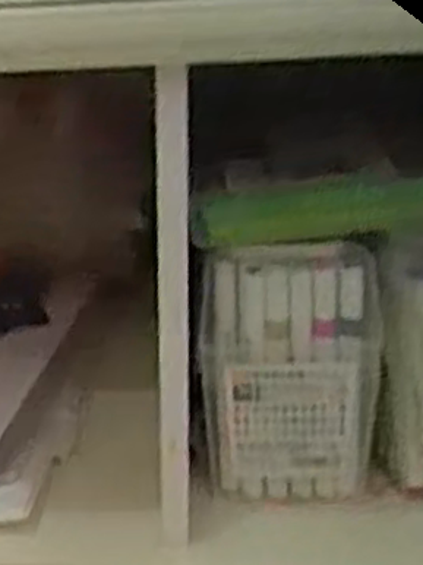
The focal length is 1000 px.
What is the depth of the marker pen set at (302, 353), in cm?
60.4
